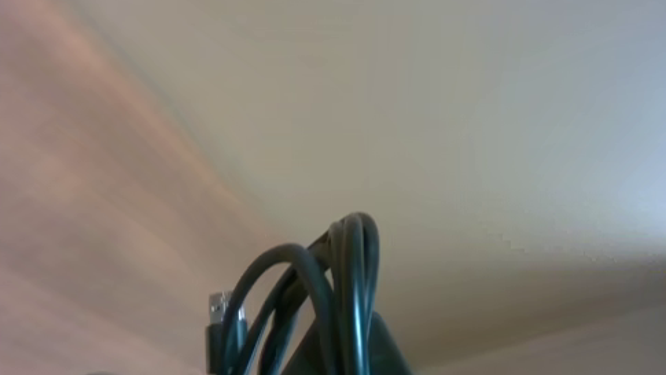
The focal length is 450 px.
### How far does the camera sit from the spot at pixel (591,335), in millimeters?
912 mm

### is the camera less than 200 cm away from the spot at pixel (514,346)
yes

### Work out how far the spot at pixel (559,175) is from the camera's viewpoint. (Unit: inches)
24.1 in

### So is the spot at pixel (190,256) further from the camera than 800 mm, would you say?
no

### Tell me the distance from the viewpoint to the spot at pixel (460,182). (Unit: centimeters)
60.9 cm

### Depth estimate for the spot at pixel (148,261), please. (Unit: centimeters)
39.6 cm

